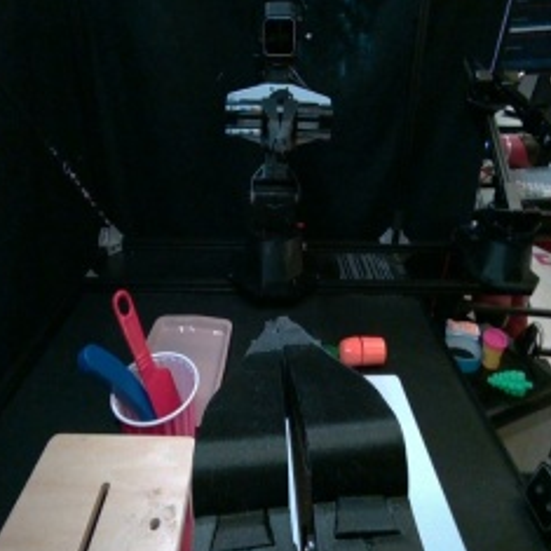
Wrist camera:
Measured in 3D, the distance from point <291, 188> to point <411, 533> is 25.0 in.
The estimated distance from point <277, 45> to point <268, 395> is 21.6 in.
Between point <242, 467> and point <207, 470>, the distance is 0.3 in.
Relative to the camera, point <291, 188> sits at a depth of 26.9 in.
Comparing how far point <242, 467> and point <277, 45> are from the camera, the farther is point <277, 45>.
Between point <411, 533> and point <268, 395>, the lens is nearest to point <411, 533>.
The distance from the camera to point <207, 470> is 2.8 in.
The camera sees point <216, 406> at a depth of 3.4 in.
